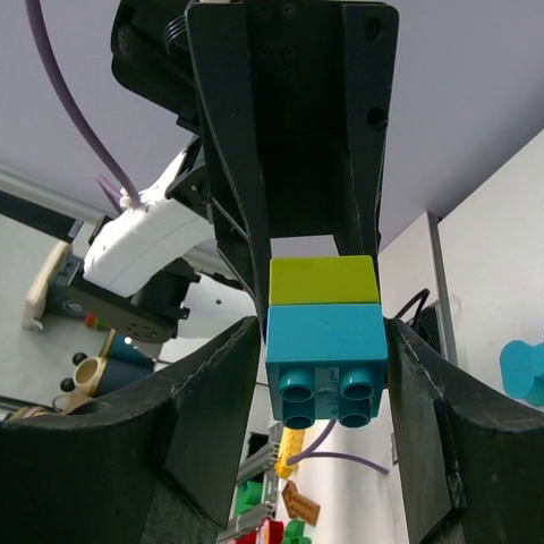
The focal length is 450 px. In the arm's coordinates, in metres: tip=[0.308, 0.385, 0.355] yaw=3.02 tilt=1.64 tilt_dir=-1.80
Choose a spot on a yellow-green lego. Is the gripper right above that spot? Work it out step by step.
Yellow-green lego: pixel (314, 280)
Spot straight below the gripper: right of the picture
Error right in the picture ≈ 0.019 m, ignoring height (the point only appears left of the landing spot because of the viewpoint)
Error up in the picture ≈ -0.003 m
Picture right, in the arm's axes = (cos(yaw), sin(yaw)) = (cos(3.02), sin(3.02)) = (-0.993, 0.121)
Picture up, in the arm's axes = (-sin(yaw), cos(yaw)) = (-0.121, -0.993)
Move = error right × picture right + error up × picture up = 0.019 × (-0.993, 0.121) + (-0.003) × (-0.121, -0.993) = (-0.019, 0.005) m
New position = tip + move = (0.308, 0.385) + (-0.019, 0.005) = (0.289, 0.390) m
Length of the move = √((-0.019)² + 0.005²) = 0.01965 m
Lined up (within 0.02 m)? 0.01965 < 0.02, so yes
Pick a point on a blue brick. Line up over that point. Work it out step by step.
Blue brick: pixel (326, 356)
Spot straight below the gripper: right of the picture
Error right in the picture ≈ 0.021 m, ignoring height (the point only appears left of the landing spot because of the viewpoint)
Error up in the picture ≈ -0.029 m
Picture right, in the arm's axes = (cos(yaw), sin(yaw)) = (cos(3.02), sin(3.02)) = (-0.993, 0.121)
Picture up, in the arm's axes = (-sin(yaw), cos(yaw)) = (-0.121, -0.993)
Move = error right × picture right + error up × picture up = 0.021 × (-0.993, 0.121) + (-0.029) × (-0.121, -0.993) = (-0.017, 0.031) m
New position = tip + move = (0.308, 0.385) + (-0.017, 0.031) = (0.291, 0.416) m
Length of the move = √((-0.017)² + 0.031²) = 0.035 m
Lined up before moving (within 0.02 m)? 0.035 ≥ 0.02, so no
